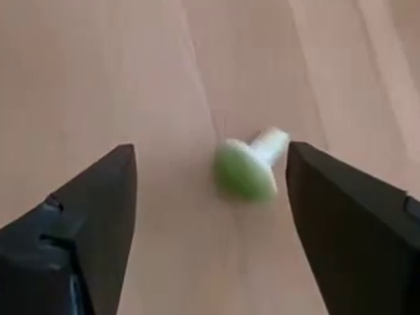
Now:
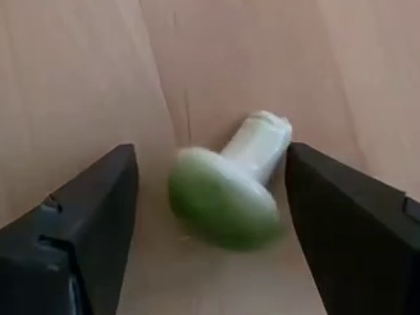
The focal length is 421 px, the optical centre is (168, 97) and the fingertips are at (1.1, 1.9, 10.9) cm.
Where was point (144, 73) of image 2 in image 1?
[198, 98]
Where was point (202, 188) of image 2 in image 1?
[235, 163]
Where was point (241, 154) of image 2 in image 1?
[260, 146]
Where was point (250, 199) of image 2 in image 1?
[263, 173]
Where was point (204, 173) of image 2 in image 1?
[237, 154]
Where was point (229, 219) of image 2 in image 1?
[247, 182]
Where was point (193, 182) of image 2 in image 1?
[227, 159]
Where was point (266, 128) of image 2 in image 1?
[271, 132]
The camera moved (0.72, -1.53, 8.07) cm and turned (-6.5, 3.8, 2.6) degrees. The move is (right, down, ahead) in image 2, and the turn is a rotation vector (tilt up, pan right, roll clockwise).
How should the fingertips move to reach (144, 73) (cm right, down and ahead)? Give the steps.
Same point in image 1: (198, 98)
Lens distortion: small
With the camera's turn undone = (198, 98) rotated by (6.5, -3.8, -2.6) degrees = (169, 49)
Parallax in x = 169 - 144 = 25 px
Pixels from centre = 169 - 168 = 1 px
Depth = (focal length * move right - pixels from centre * move ahead) / parallax = (421 * 0.72 - 1 * 8.07) / 25 = (303.12 - 8.07) / 25 = 295.05 / 25 = 11.8 cm
Right of the camera = (x - centre x) * depth / focal length = (144 - 168) * 11.8 / 421 = -0.7 cm
Down from the camera = (y - centre y) * depth / focal length = (73 - 97) * 11.8 / 421 = -0.7 cm
Offset = (right, down, depth) - fingertips = (-0.7, -0.7, 11.8) - (1.1, 1.9, 10.9) = (-1.8, -2.6, 0.9) cm
Between the fingers? no
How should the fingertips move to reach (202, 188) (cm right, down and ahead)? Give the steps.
Same point in image 1: (235, 163)
Lens distortion: small
With the camera's turn undone = (235, 163) rotated by (6.5, -3.8, -2.6) degrees = (208, 112)
Parallax in y = 112 - 188 = -76 px
Pixels from centre = 112 - 97 = 15 px
Depth = (focal length * move down - pixels from centre * move ahead) / parallax = (421 * (-1.53) - 15 * 8.07) / (-76) = (-644.13 - 121.05) / (-76) = -765.18 / (-76) = 10.1 cm
Right of the camera = (x - centre x) * depth / focal length = (202 - 168) * 10.1 / 421 = 0.8 cm
Down from the camera = (y - centre y) * depth / focal length = (188 - 97) * 10.1 / 421 = 2.2 cm
Offset = (right, down, depth) - fingertips = (0.8, 2.2, 10.1) - (1.1, 1.9, 10.9) = (-0.3, 0.3, -0.8) cm
Between the fingers? yes
